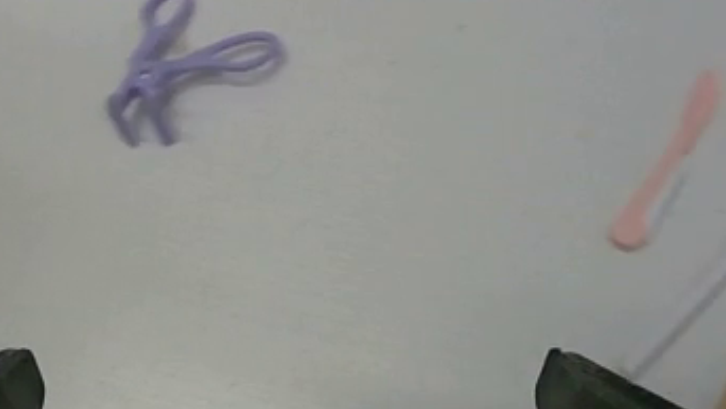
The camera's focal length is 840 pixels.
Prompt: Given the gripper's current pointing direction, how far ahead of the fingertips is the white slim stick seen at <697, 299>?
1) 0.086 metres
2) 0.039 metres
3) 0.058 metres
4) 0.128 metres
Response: 4

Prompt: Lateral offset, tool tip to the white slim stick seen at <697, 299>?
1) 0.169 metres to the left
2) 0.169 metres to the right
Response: 2

